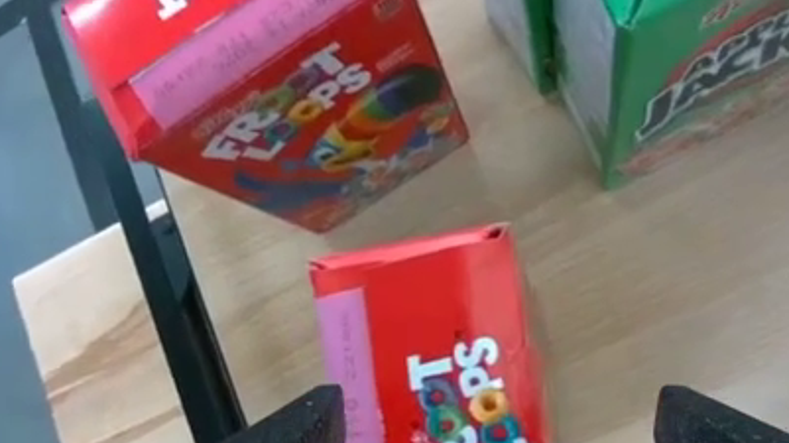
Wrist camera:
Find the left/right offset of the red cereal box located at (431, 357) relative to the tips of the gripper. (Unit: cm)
1.3 centimetres to the left
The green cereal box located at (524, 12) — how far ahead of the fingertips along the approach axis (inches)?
4.3 inches
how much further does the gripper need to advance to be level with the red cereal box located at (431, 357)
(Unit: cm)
1.7 centimetres
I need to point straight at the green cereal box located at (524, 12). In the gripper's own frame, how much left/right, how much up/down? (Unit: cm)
1.3 centimetres to the right, 7.1 centimetres up
